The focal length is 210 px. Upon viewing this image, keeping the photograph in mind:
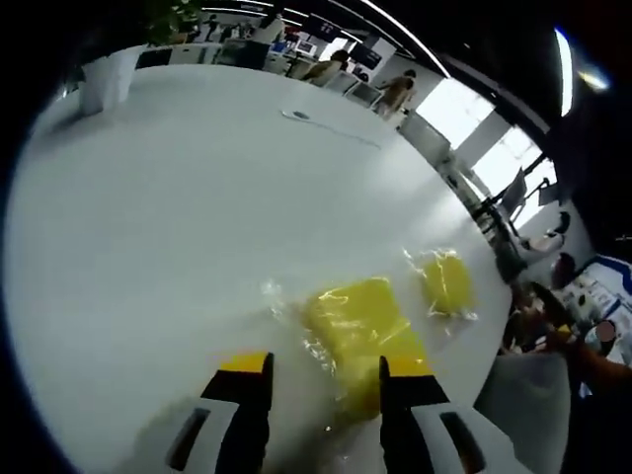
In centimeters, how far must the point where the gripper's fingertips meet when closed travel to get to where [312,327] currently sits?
2.1

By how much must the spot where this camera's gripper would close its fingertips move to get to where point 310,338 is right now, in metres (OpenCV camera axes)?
(-0.009, 0.009, 0.015)

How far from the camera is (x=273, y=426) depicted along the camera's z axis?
0.09 m

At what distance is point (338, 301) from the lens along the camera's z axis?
0.13m

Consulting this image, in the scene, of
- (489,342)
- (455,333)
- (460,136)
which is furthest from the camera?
(460,136)

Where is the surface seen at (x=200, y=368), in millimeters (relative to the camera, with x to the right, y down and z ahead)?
(-73, 67, 93)

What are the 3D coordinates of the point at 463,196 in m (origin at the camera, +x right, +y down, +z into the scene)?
(1.425, -0.607, 1.771)

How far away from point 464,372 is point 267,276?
270 millimetres

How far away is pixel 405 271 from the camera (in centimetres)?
24.1

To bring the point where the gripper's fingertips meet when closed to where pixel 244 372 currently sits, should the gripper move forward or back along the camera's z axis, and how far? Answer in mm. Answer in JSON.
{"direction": "back", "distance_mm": 43}

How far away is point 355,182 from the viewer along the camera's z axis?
0.30m

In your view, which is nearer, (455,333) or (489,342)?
(455,333)

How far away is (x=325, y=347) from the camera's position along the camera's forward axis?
140mm

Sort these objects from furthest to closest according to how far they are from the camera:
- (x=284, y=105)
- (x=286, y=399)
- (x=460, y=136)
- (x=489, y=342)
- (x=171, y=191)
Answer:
(x=460, y=136)
(x=284, y=105)
(x=489, y=342)
(x=171, y=191)
(x=286, y=399)

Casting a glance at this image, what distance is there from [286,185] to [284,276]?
0.366 feet

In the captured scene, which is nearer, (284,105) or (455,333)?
(455,333)

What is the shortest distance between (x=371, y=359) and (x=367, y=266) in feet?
0.35

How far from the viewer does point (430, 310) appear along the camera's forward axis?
8.87 inches

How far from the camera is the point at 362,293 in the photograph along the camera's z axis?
140mm

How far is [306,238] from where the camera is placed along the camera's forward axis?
7.49 inches

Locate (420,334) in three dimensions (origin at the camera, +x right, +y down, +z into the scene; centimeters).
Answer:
(10.0, 8.5, 19.5)

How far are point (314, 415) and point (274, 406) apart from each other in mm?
28

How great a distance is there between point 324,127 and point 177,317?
429 mm

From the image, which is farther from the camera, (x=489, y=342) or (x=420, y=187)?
(x=420, y=187)

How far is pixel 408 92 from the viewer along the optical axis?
2252mm

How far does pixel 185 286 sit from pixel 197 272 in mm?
14

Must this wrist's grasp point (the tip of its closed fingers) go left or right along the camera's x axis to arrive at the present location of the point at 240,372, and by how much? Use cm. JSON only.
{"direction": "left", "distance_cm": 3.8}
